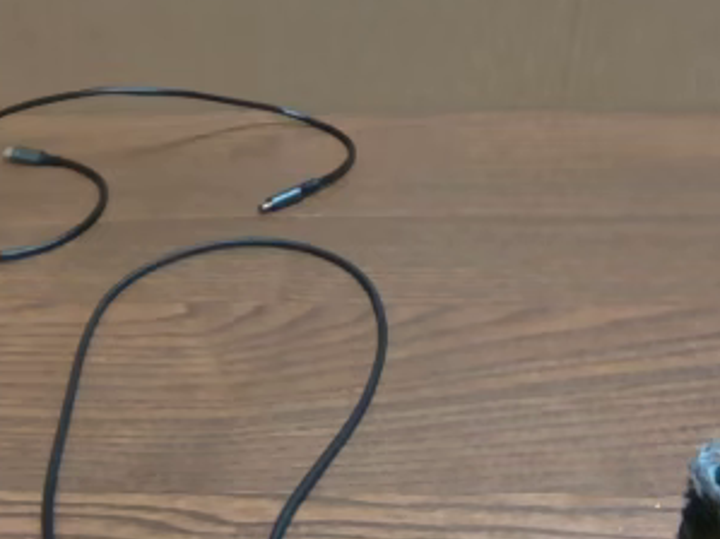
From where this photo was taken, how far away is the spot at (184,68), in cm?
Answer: approx. 59.3 cm
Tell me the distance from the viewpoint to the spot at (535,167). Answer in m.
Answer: approx. 0.533 m
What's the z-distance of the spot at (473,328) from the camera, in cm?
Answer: approx. 38.9 cm
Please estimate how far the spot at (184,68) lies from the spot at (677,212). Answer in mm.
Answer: approx. 367 mm
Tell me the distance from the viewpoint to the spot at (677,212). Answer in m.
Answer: approx. 0.484 m
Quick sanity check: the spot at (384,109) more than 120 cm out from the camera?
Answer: no
